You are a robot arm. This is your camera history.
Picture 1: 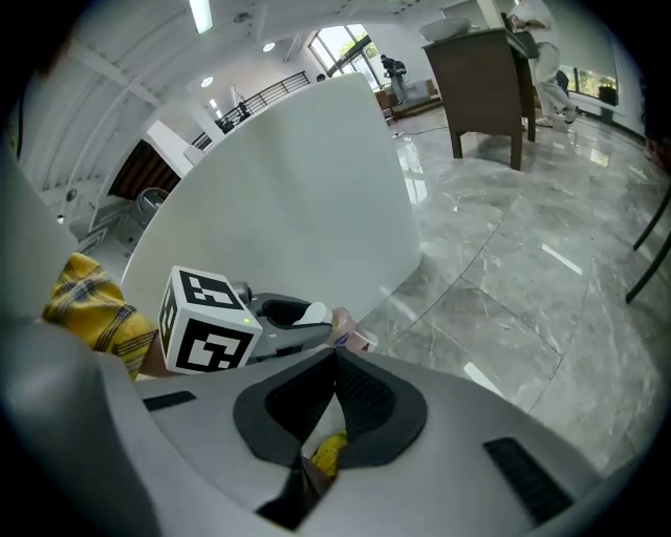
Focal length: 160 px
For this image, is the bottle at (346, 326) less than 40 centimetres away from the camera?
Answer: yes
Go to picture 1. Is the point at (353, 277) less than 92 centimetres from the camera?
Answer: yes
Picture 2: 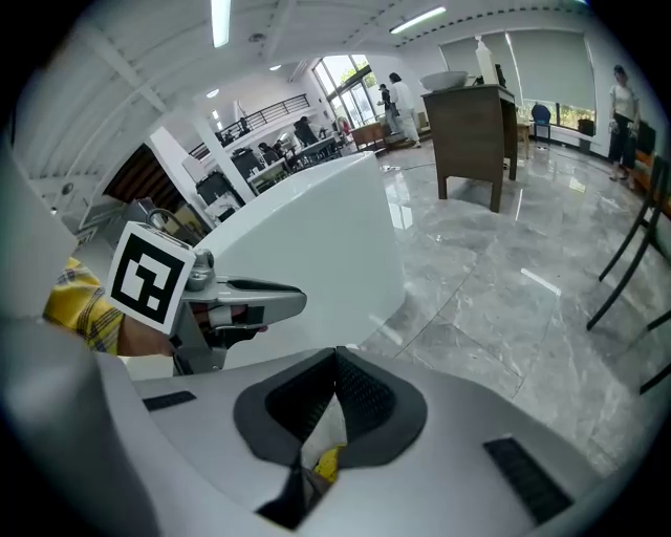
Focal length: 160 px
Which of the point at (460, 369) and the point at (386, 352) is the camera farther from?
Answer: Probably the point at (386, 352).
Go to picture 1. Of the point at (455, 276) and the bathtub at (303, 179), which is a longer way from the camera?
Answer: The point at (455, 276) is the farther one.
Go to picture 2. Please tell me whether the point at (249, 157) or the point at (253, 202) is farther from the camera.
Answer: The farther one is the point at (249, 157).
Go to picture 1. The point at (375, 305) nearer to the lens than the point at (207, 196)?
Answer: no
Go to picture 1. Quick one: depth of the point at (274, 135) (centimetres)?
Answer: The point at (274, 135) sits about 17.5 centimetres away.
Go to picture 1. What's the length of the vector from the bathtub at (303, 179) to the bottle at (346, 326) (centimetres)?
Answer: About 23.9 centimetres.
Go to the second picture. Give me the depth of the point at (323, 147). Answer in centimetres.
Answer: Estimated at 255.9 centimetres.
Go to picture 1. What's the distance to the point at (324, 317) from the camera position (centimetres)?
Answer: Its depth is about 21.8 centimetres.
